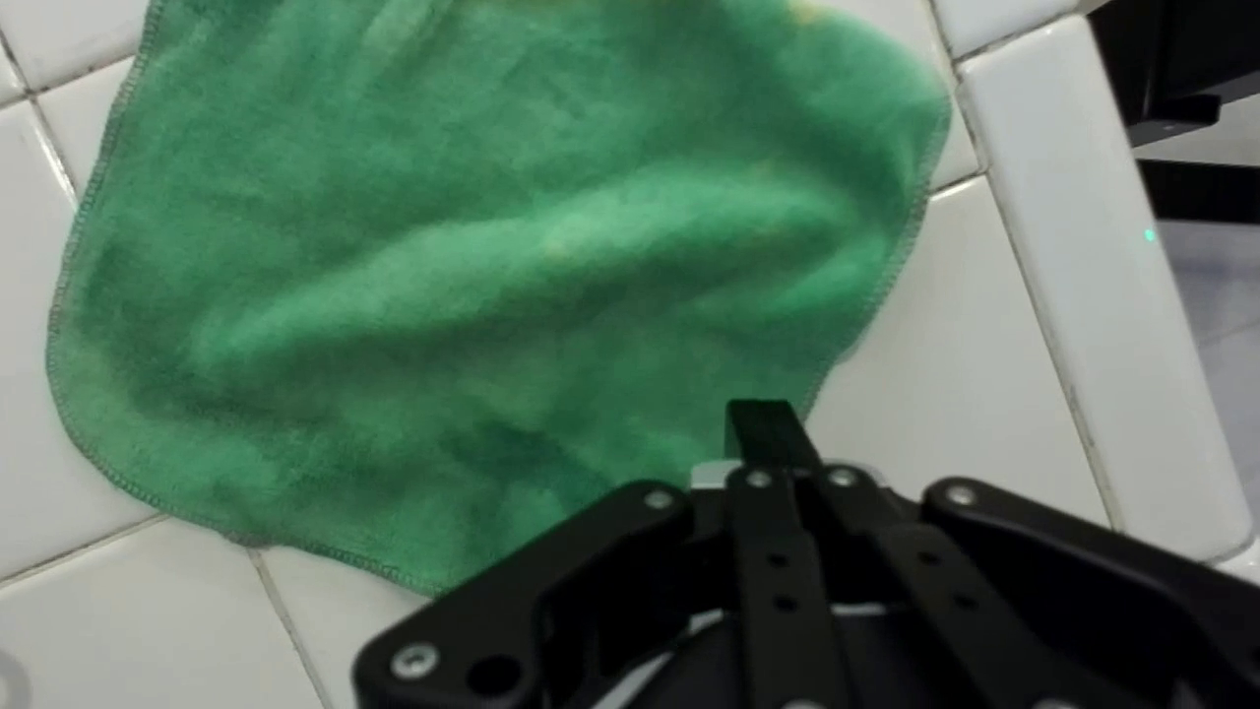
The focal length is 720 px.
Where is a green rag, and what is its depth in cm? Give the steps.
Location: (483, 229)
Opposite edges: (58, 296), (883, 296)
Span in the image = 883 - 58 = 825 px
True span ≈ 22.2 cm
Depth = focal length × true span / span in the image = 720 × 22.2 / 825 = 19.4 cm
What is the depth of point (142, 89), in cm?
18.9
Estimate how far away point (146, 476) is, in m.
0.198
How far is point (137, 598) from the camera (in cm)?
20.1
